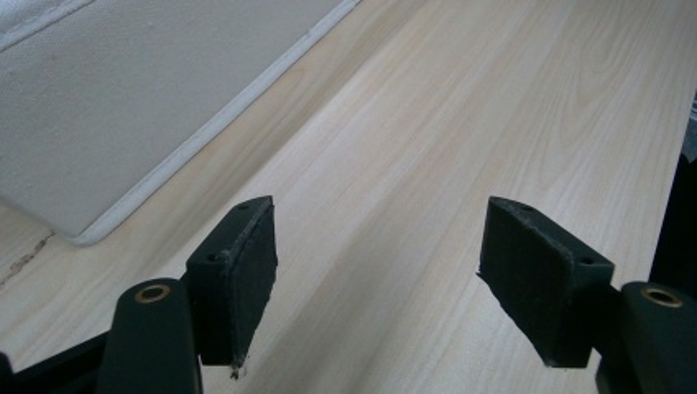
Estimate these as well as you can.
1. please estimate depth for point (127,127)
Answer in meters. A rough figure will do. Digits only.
0.15
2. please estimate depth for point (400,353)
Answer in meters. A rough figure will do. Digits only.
0.16
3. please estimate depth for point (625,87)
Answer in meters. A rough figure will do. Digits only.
0.26
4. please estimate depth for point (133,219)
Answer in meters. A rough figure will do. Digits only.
0.18
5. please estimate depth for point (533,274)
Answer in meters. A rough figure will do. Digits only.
0.08
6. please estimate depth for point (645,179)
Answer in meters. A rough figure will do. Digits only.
0.22
